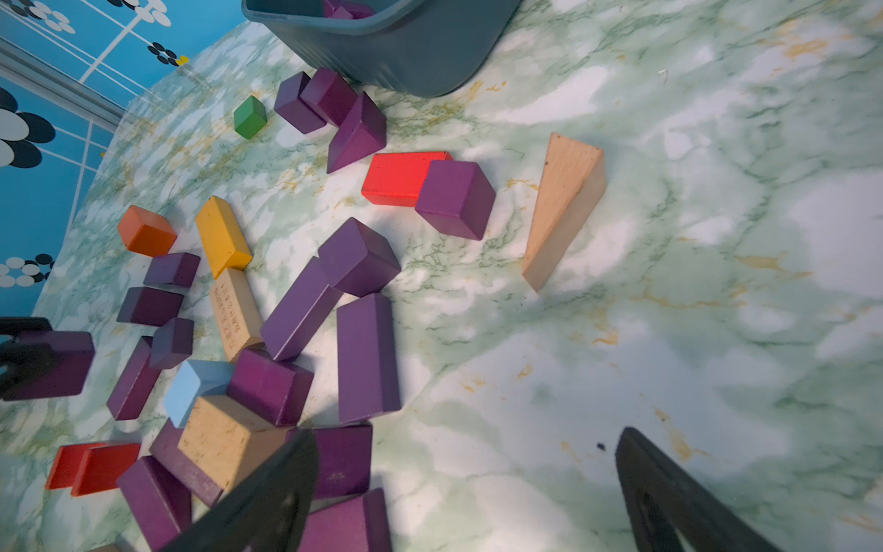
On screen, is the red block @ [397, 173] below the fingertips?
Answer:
No.
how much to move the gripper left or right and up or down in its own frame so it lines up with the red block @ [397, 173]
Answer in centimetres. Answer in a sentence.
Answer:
The alignment correction needed for the red block @ [397, 173] in gripper coordinates is 4.1 cm to the left and 5.2 cm up.
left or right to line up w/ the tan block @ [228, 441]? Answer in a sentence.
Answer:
To grasp the tan block @ [228, 441], the jaws have to slide left.
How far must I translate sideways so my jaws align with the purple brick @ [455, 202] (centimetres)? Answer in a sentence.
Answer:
To line the gripper up with the purple brick @ [455, 202], it needs to move 0.3 cm to the left.
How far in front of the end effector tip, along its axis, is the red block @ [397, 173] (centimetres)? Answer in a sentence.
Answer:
To be level with the red block @ [397, 173], the gripper must still advance 13.7 cm.
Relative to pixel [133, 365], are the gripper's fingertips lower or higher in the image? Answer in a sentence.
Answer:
The gripper's fingertips are lower in the image.
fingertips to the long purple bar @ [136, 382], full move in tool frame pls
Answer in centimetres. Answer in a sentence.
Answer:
The TCP reaches the long purple bar @ [136, 382] after a tool-frame translation of 26.2 cm to the left, 9.9 cm down and 12.0 cm forward.
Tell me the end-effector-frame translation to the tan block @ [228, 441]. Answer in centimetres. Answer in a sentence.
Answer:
Measured from the fingertips in the gripper frame, the tan block @ [228, 441] lies 12.5 cm to the left, 6.2 cm down and 4.6 cm forward.
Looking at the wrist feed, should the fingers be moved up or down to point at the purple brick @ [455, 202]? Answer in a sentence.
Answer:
Aiming the end effector at the purple brick @ [455, 202] requires, in the camera image, a move up.
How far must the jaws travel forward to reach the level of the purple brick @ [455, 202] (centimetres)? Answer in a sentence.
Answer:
Along the tool axis, the purple brick @ [455, 202] sits beyond the tool tip by 8.7 cm.
